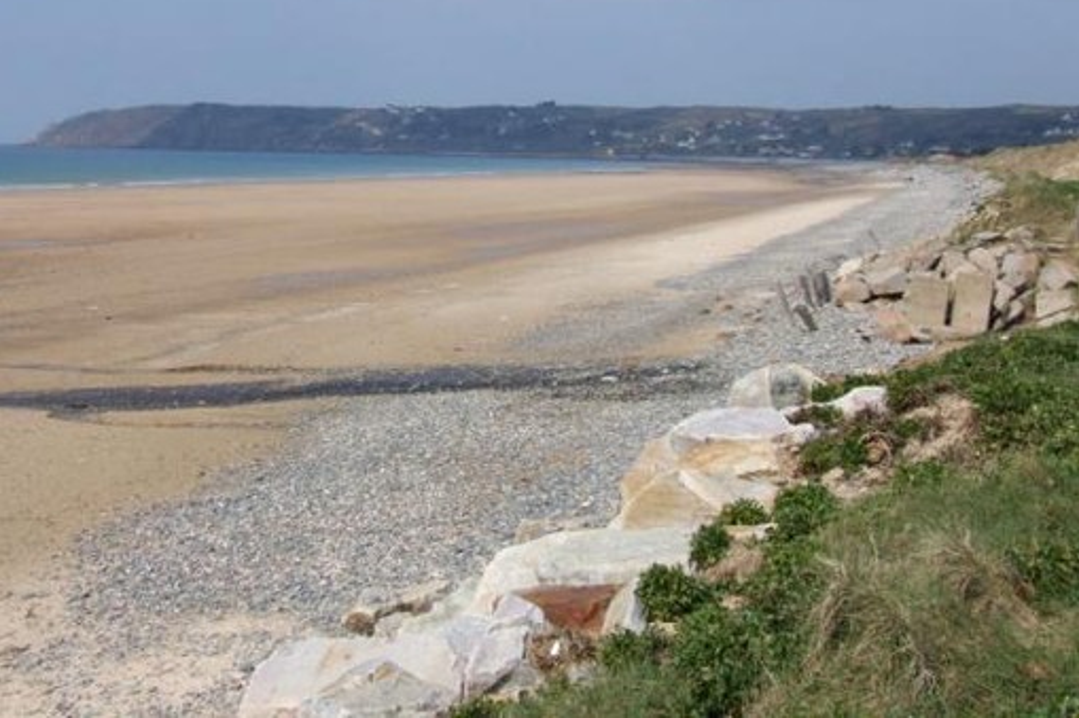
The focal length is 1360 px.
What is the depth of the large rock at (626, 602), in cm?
619.1
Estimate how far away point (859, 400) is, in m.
9.277
